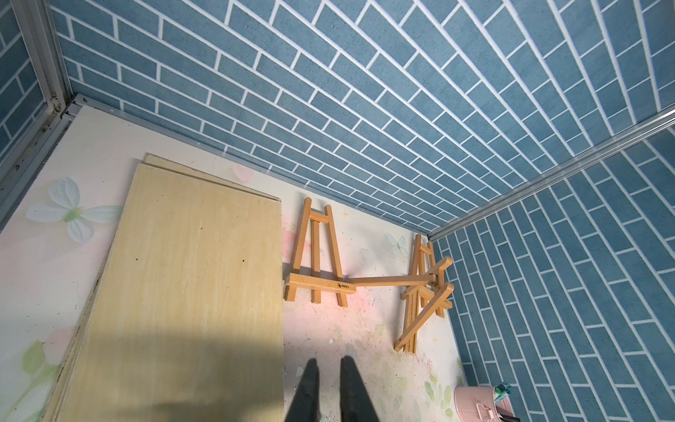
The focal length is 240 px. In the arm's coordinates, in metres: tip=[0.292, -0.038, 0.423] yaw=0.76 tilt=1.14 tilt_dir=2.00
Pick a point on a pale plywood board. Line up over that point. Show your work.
Pale plywood board: at (181, 350)
Going straight down, the gripper lands at: (185, 381)
Offset right in the image ≈ -0.017 m
Offset up in the image ≈ 0.040 m
Image right, in the arm's axes = (cos(yaw), sin(yaw)) = (cos(0.76), sin(0.76)) = (0.725, 0.689)
Image up, in the arm's axes = (-sin(yaw), cos(yaw)) = (-0.689, 0.725)
Move = offset right × image right + offset up × image up = -0.017 × (0.725, 0.689) + 0.040 × (-0.689, 0.725) = (-0.040, 0.017) m
New position = tip + move = (0.292, -0.038) + (-0.040, 0.017) = (0.252, -0.021) m
Distance to move = √((-0.040)² + 0.017²) = 0.043 m
Lined up already (within 0.02 m)? 0.043 ≥ 0.02, so no
